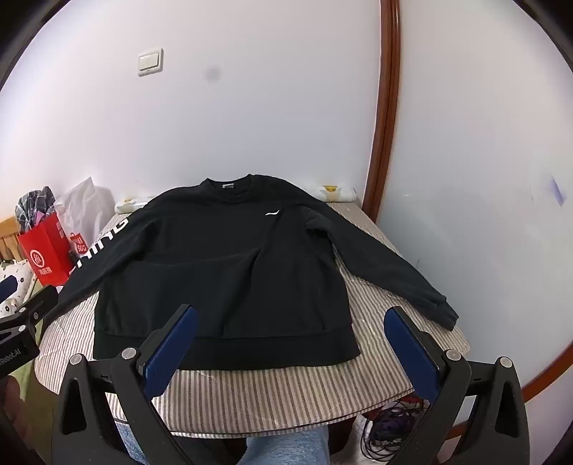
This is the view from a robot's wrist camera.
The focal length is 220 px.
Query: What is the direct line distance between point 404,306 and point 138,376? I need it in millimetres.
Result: 465
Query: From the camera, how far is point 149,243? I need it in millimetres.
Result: 478
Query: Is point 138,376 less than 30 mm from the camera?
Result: Nope.
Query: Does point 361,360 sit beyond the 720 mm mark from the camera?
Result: Nope.
